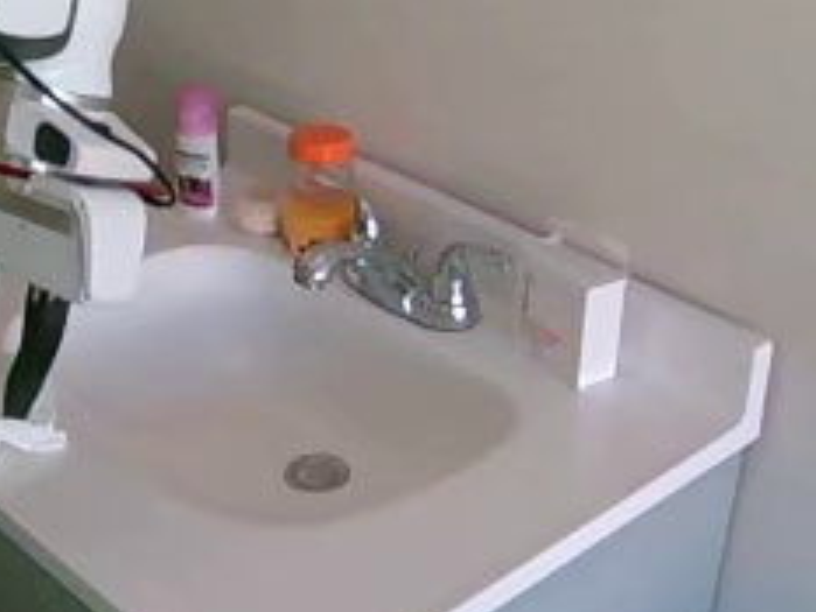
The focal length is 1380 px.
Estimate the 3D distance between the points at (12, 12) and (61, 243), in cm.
14.5
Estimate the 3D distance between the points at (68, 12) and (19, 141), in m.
0.087
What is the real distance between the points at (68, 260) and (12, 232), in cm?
5.8
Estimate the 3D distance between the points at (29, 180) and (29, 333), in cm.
10.0
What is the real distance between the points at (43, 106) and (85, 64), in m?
0.039
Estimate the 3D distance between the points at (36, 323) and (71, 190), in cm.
10.0
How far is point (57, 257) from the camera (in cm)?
87.2
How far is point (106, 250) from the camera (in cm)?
85.6
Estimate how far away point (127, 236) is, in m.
0.867
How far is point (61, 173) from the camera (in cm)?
85.4
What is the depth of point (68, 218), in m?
0.867
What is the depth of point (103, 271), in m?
0.858
